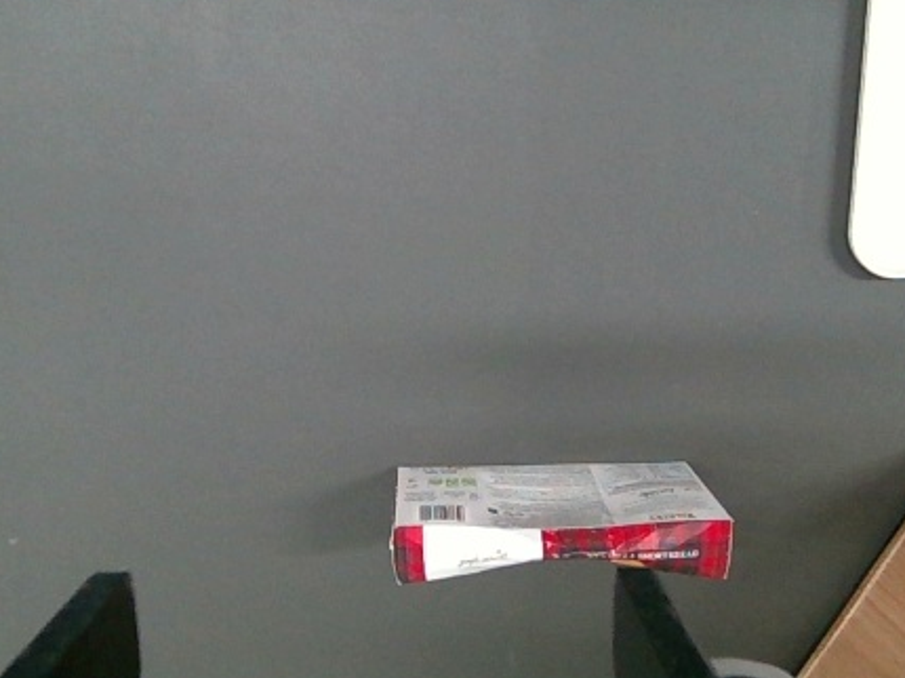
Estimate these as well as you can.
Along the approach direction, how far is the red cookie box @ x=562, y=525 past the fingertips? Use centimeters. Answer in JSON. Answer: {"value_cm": 33.1}
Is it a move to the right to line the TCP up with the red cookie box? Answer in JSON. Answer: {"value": true}
